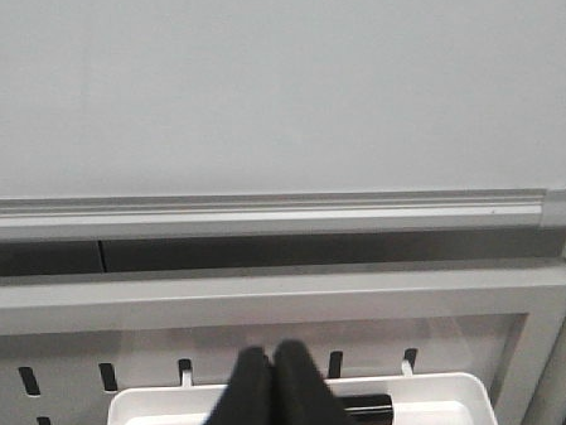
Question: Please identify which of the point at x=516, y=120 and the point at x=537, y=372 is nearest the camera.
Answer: The point at x=516, y=120

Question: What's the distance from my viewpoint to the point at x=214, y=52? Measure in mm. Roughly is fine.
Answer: 218 mm

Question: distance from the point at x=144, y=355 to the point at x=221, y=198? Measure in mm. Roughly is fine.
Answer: 117 mm

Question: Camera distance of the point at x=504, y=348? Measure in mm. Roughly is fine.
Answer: 332 mm

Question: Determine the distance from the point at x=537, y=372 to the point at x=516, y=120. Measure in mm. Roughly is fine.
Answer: 159 mm

